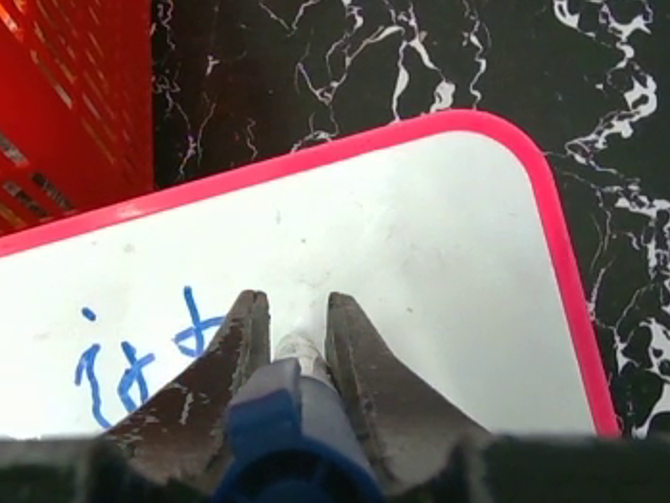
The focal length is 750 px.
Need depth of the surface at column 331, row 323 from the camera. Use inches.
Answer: Looks like 5.3 inches.
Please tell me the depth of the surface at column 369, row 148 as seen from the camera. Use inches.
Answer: The depth is 8.0 inches.
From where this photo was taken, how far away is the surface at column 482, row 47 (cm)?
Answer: About 45.1 centimeters from the camera.
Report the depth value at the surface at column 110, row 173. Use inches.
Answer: Depth: 14.7 inches.
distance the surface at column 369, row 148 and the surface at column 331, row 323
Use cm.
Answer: ~8.1 centimeters
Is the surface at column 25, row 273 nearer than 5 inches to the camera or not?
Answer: No
